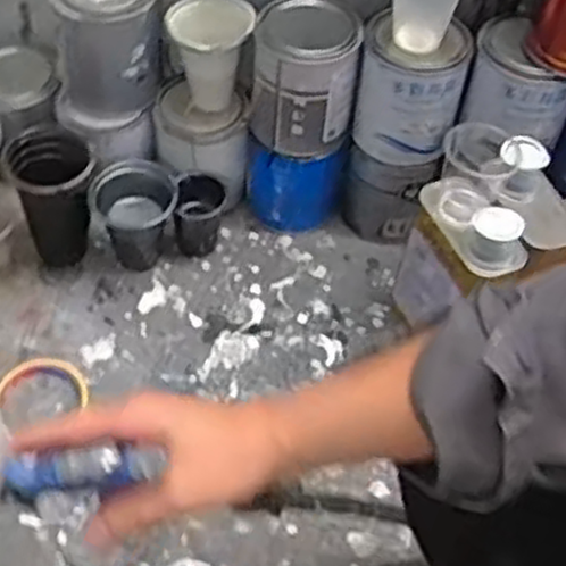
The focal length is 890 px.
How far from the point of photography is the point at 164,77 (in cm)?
95.9

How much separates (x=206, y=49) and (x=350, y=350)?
355 millimetres

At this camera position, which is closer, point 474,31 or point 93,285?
point 474,31

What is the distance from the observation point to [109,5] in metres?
0.88

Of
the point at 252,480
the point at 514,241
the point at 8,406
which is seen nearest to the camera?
the point at 252,480

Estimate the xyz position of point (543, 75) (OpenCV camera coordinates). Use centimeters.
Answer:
(25.1, -20.0, 85.0)

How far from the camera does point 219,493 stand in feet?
1.66

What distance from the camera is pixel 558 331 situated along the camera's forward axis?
1.516 feet

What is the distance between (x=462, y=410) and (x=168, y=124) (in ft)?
1.97

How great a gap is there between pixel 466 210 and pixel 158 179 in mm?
336

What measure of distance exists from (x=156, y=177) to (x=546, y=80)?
0.42m

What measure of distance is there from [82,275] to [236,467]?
0.55 metres

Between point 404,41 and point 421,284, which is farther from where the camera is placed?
point 421,284

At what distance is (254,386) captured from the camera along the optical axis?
949mm

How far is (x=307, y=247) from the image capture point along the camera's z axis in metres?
1.04

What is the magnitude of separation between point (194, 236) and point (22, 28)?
0.32m

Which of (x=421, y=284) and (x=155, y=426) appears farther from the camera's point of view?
(x=421, y=284)

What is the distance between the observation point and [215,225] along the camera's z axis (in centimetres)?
105.0

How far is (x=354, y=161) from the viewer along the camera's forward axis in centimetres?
98.0

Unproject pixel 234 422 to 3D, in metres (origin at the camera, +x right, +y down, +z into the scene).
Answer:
(-0.028, 0.077, 0.514)

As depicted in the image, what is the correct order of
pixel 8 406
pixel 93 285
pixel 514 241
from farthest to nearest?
pixel 93 285
pixel 8 406
pixel 514 241

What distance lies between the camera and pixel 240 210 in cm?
104.6

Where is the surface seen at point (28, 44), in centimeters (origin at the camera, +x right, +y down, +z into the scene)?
(-30.7, -28.7, 103.9)
